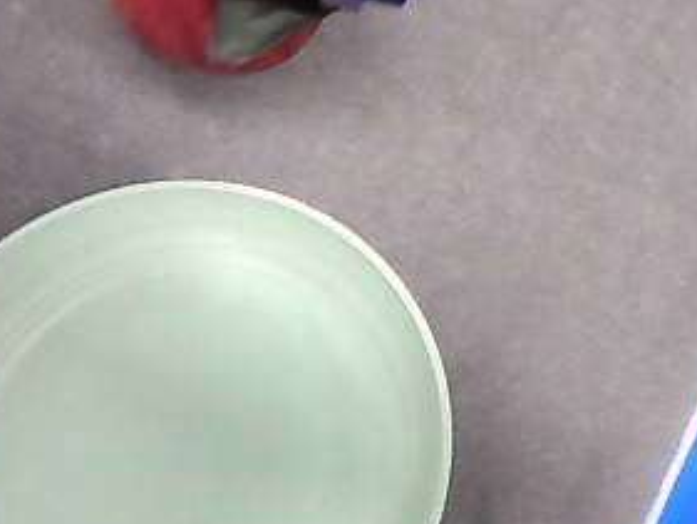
[request] Looking at this photo, is the spot at pixel <142, 55> or the spot at pixel <343, 490> farther from where the picture was taken?
[reply] The spot at pixel <142, 55>
[request] How far away does the green plate at pixel <152, 440> sit from the point where this was shot? Report lengths in centimeters. A rough figure will do. Spell it out. If something is missing from the image, reply null.
[reply] Forty-two centimetres
[request] Give me the range from the camera to the spot at pixel <23, 520>. Report lengths in centimeters. A rough figure will do. Spell it out.
[reply] Forty-one centimetres
